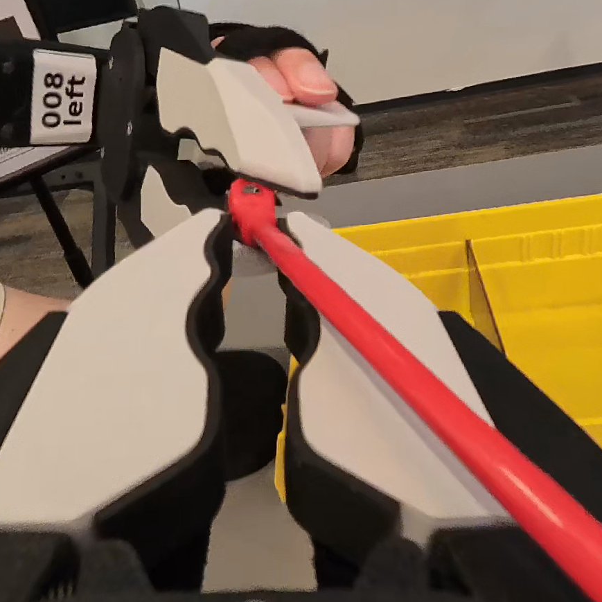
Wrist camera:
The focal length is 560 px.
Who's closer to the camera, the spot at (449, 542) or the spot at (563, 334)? The spot at (449, 542).
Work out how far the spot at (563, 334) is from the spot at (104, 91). 40.1 centimeters.
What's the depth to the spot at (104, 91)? 23.6 centimeters.
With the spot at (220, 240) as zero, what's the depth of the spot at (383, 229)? 35.4 centimeters.
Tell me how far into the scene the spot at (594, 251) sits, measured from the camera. 46.7 centimeters.
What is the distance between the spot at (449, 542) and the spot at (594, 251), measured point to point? 46.1 centimeters.
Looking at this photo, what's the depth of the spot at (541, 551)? 6.6 centimeters.
